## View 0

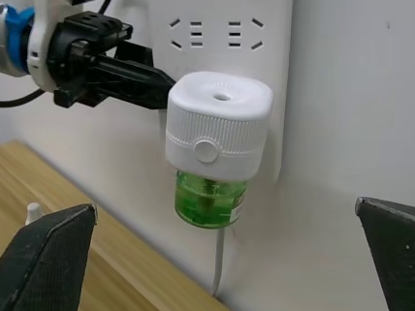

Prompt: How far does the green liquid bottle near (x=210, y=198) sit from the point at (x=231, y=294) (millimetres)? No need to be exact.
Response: It's about 267 mm.

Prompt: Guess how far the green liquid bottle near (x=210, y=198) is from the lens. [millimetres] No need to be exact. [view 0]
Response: I'd estimate 225 mm.

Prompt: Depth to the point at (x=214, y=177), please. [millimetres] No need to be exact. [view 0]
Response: Depth: 212 mm.

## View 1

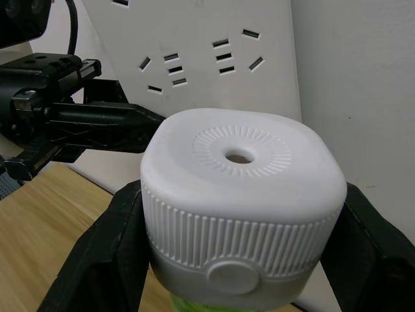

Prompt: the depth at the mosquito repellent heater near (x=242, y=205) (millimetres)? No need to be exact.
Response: Its depth is about 58 mm.

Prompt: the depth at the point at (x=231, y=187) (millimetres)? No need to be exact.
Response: The point at (x=231, y=187) sits about 62 mm away.

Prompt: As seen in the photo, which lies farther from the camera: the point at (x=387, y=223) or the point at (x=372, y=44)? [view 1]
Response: The farther one is the point at (x=372, y=44).

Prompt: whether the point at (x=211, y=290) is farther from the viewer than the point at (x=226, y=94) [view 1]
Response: no

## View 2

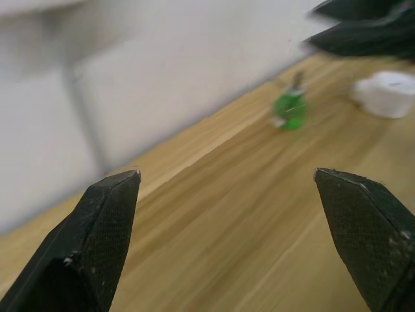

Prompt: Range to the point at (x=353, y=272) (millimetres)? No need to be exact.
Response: That's 76 mm.

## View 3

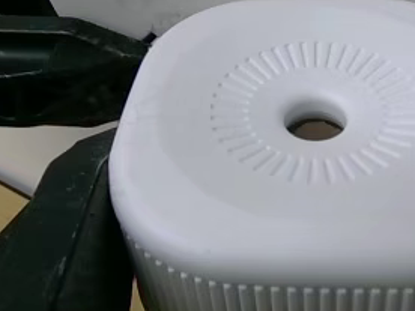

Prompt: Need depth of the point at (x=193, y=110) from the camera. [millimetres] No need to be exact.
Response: 83 mm or so.

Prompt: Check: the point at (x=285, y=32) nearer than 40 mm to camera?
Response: no

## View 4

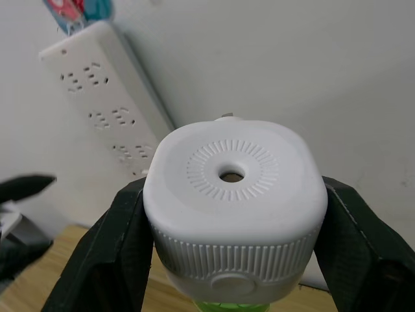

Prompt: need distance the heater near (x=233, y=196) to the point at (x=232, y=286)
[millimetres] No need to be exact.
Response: roughly 27 mm

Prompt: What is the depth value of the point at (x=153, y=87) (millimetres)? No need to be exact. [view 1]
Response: Close to 134 mm.

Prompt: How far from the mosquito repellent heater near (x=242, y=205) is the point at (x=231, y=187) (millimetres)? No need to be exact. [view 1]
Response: roughly 5 mm

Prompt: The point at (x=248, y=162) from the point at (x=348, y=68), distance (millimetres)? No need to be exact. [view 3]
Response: Straight line: 24 mm.

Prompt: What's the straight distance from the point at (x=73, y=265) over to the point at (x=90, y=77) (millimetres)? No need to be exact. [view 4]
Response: roughly 221 mm

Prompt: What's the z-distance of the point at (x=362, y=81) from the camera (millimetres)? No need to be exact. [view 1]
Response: Depth: 151 mm.

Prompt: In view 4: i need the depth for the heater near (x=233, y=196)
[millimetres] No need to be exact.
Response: Roughly 74 mm.

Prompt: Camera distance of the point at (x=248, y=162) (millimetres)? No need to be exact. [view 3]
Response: Somewhere near 77 mm.

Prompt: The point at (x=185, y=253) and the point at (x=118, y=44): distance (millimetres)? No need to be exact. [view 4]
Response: The distance is about 206 mm.

